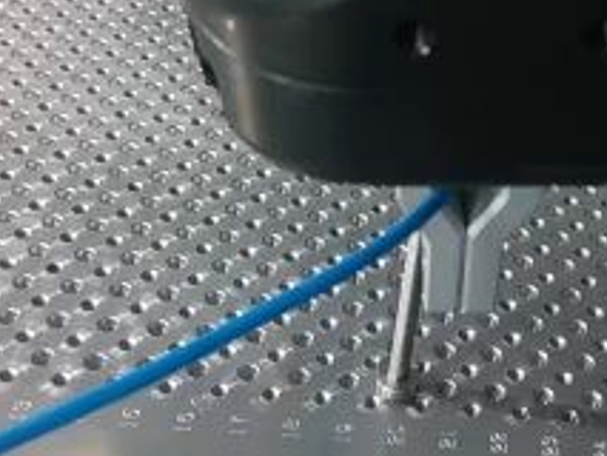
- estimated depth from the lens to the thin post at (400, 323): 32 cm
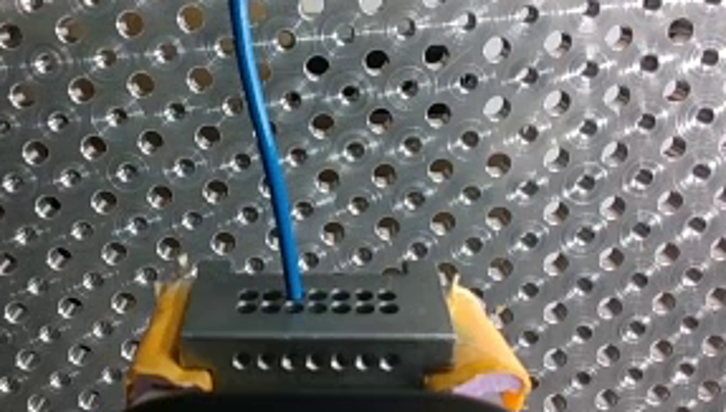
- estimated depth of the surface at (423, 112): 26 cm
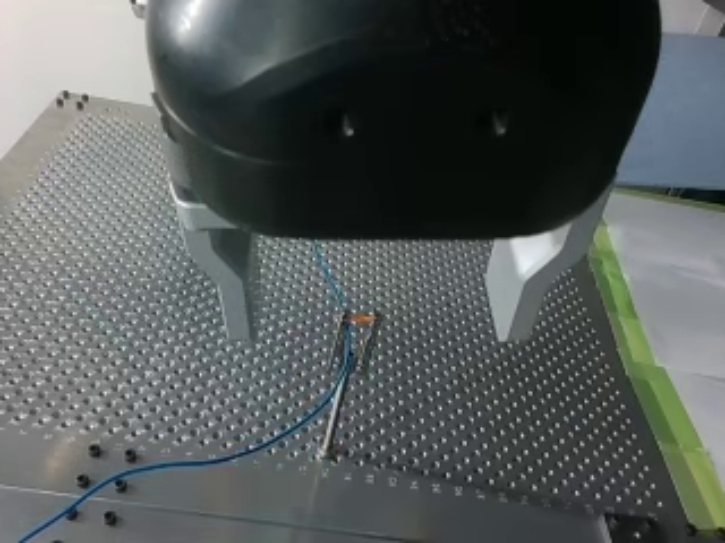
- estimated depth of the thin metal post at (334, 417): 59 cm
